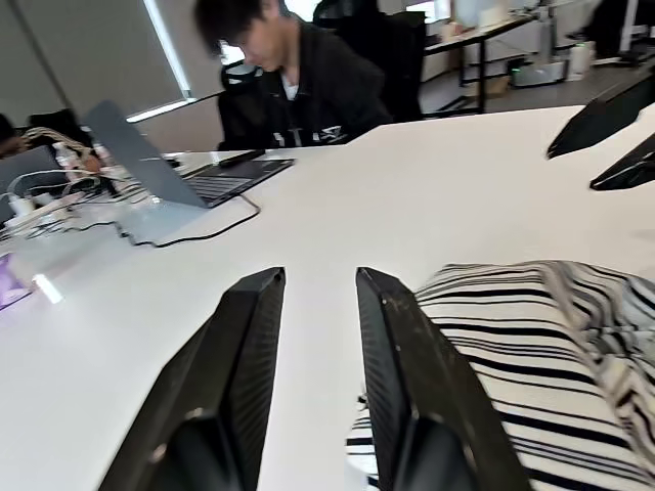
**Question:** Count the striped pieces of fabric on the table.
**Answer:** There is one striped piece of fabric on the table.

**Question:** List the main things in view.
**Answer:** striped cloth, laptop, white table, person, cables, black gripper fingers

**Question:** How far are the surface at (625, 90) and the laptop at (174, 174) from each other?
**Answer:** 24.9 in

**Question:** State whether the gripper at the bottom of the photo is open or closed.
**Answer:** The gripper is open, with a gap between its two fingers.

